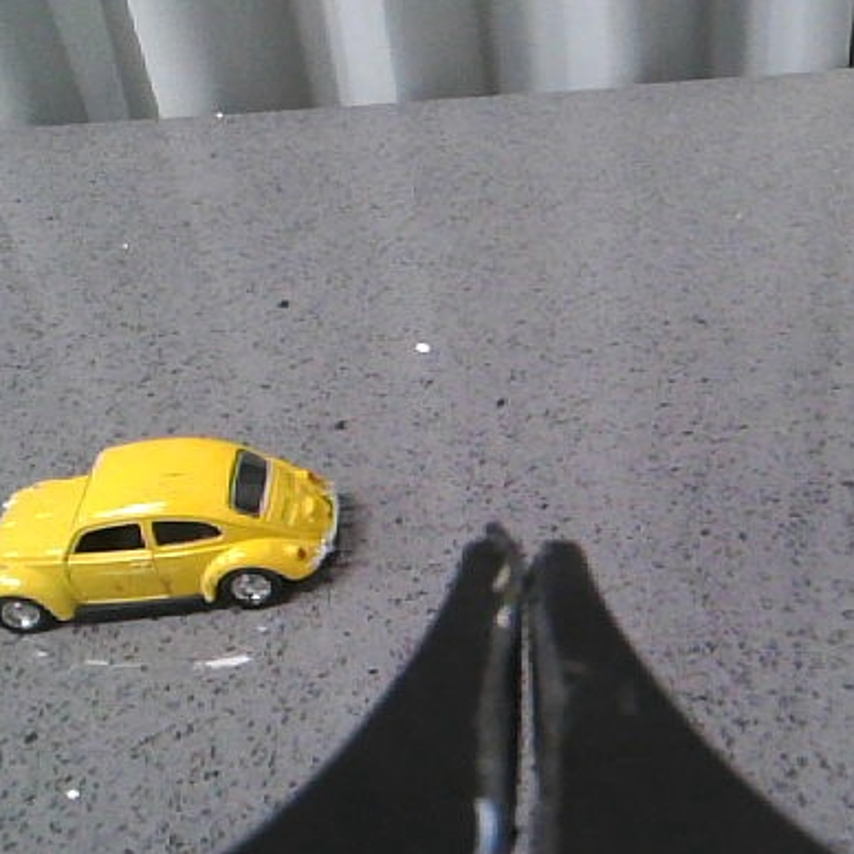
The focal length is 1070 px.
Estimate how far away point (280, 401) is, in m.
0.414
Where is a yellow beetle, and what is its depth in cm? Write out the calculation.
Location: (214, 520)
Edge pixels: (143, 443), (160, 600)
Span in pixels = √((160 - 143)² + (600 - 443)²) = 158 px
Physical span ≈ 4.8 cm
Distance = focal length · physical span / span in pixels = 1070 · 4.8 / 158 = 32.5 cm
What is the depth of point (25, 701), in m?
0.310
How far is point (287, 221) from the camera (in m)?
0.532
